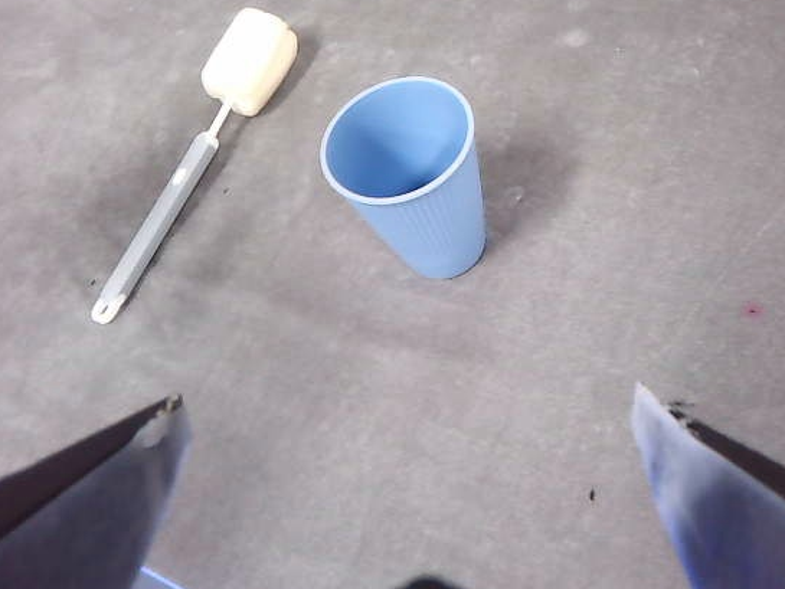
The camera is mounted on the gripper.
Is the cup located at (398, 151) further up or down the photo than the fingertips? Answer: up
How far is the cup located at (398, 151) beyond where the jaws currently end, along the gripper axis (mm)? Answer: 276
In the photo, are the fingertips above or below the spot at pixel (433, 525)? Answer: above
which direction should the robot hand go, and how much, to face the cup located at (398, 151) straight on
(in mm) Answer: left by 11 / up by 8
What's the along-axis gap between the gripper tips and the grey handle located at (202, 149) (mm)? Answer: 395
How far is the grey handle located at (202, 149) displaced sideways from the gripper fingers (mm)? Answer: left by 166
